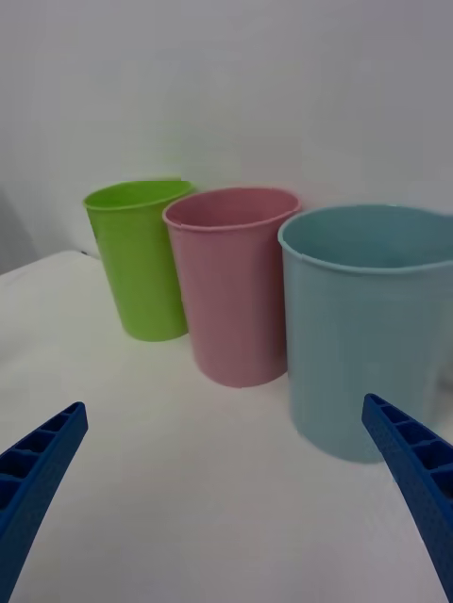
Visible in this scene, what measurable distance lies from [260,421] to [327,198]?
282 millimetres

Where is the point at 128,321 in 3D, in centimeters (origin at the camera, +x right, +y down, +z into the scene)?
(-14.7, 2.7, 58.4)

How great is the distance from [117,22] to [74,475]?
0.629 metres

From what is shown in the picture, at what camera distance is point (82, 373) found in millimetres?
533

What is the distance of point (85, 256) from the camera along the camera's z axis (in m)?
0.924

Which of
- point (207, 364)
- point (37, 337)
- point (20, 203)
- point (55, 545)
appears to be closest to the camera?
point (55, 545)

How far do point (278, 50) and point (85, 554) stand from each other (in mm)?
552

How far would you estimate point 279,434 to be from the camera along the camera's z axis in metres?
0.412

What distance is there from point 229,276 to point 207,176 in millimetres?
239

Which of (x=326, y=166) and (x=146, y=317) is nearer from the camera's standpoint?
(x=326, y=166)

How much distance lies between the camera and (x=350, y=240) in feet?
1.310

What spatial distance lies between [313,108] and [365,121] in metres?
0.064

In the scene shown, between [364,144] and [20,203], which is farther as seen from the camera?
[20,203]

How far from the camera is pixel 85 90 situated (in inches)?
26.22

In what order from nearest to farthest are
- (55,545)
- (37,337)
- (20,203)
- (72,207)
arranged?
(55,545)
(37,337)
(72,207)
(20,203)

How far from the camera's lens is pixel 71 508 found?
0.359m

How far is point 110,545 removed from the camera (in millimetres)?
325

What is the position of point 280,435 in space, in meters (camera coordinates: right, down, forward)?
(0.065, 0.146, 0.411)

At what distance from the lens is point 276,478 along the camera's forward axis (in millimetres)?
368

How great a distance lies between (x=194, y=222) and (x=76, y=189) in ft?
1.534

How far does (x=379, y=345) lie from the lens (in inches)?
11.70

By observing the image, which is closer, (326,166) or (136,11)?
(326,166)

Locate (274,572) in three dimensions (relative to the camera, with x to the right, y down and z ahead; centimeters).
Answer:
(4.2, 21.7, 29.6)
